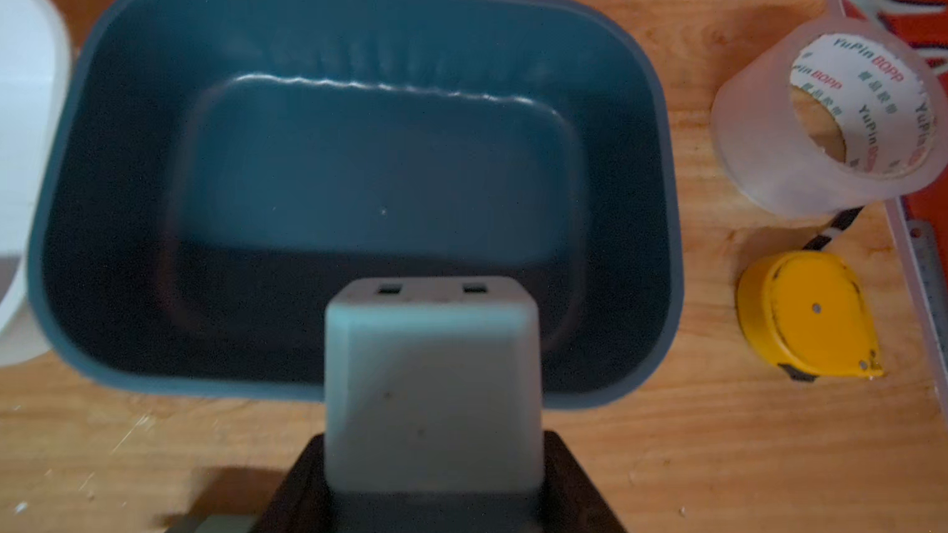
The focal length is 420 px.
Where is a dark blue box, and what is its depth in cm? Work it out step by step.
Pixel: (61, 162)
Edge pixels: (45, 173), (675, 199)
Apparent size = sqrt((675 - 45)^2 + (199 - 173)^2) = 631 px
Physical size ≈ 24.6 cm
Depth = focal length * physical size / apparent size = 420 * 24.6 / 631 = 16.4 cm
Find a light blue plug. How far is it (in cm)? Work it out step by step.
Pixel: (433, 370)
Edge pixels: (326, 419), (540, 419)
Apparent size = 540 - 326 = 214 px
Physical size ≈ 3.9 cm
Depth = focal length * physical size / apparent size = 420 * 3.9 / 214 = 7.7 cm
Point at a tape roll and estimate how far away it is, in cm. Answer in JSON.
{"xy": [829, 122], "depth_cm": 26.6}
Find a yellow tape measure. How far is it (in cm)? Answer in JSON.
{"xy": [806, 314], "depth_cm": 21.3}
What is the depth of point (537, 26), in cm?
20.2
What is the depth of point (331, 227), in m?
0.223
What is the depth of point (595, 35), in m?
0.199
